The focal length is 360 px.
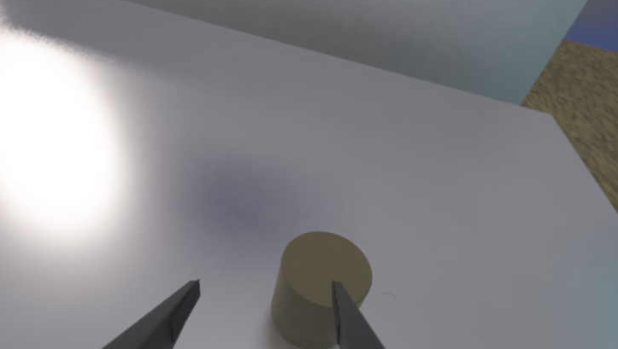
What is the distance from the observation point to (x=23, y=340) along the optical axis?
157mm

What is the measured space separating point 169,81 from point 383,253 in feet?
0.891

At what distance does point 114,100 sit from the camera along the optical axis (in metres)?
0.318

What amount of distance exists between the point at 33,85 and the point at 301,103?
0.245 meters

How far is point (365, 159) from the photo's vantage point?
32.3 centimetres

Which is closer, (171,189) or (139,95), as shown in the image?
(171,189)

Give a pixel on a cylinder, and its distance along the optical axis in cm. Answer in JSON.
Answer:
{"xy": [312, 287], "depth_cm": 16.0}

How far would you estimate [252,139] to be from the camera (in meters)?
0.313

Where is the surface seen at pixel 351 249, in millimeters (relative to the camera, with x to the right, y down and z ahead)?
(22, 38, 182)

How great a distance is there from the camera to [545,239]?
285 mm

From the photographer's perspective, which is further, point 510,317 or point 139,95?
point 139,95

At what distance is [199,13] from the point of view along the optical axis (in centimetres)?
63.1

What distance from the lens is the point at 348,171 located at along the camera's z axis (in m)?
0.304

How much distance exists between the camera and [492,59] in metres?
0.578

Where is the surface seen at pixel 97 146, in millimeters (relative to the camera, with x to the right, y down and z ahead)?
(-160, -21, 267)

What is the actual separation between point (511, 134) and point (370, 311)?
0.318 meters

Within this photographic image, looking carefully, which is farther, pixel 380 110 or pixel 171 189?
pixel 380 110

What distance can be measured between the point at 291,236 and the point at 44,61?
31.2cm
